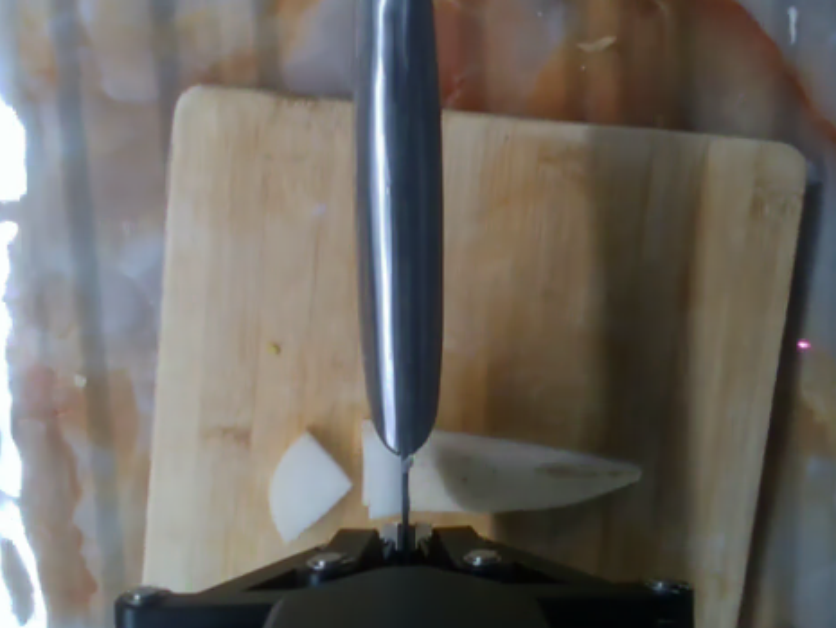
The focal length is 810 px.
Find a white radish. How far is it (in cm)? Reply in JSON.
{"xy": [310, 488], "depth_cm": 31.3}
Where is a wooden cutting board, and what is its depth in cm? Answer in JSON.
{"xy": [621, 251], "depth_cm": 30.4}
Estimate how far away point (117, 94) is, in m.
0.32
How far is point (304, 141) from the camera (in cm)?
30.3
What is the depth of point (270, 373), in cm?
31.3
